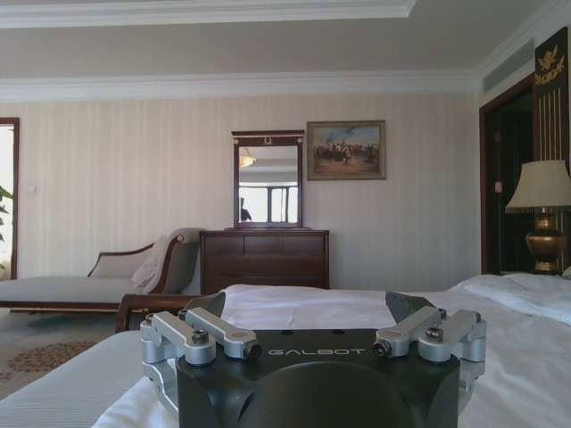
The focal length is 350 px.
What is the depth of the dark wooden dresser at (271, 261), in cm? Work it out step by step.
Physical span ≈ 111.8 cm
Edge pixels: (201, 261), (327, 261)
Apparent span = 327 - 201 = 126 px
Distance from the camera = focal length · physical span / apparent span = 350 · 111.8 / 126 = 310.6 cm
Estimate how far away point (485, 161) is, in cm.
337.7
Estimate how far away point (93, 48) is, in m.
3.04
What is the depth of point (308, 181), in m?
3.57
